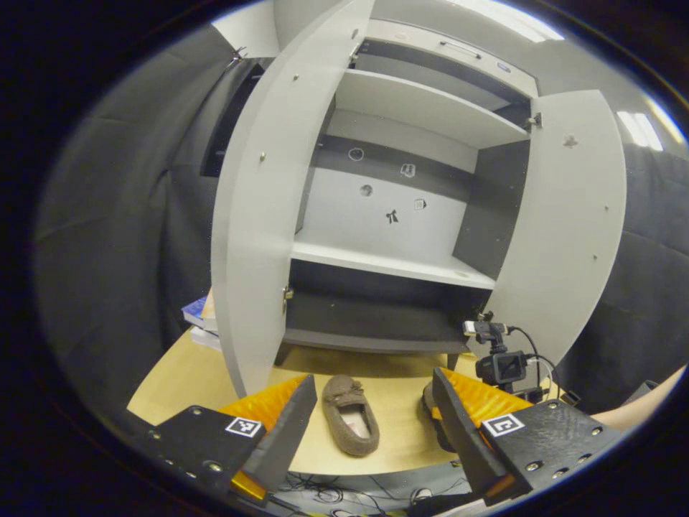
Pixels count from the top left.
Input: So how far is the surface at column 511, row 134 from the surface at column 291, row 409? In inches, please. Leave out the unit.
Output: 26.1
Input: Of the surface at column 511, row 134 and the surface at column 475, row 205, which is a longer way from the camera?
Output: surface at column 475, row 205
Input: Estimate how far from the lens the surface at column 249, row 159 is. In inches, please. Leave out the unit.
Output: 5.7
Input: Give an estimate of the distance between the surface at column 332, row 289 and the surface at column 280, row 292. In inches, please. Leave out the unit.
Output: 13.5
Input: What's the straight distance from the surface at column 249, row 159 over to the surface at column 475, row 205? In inches, please. Leave out the unit.
Output: 24.6
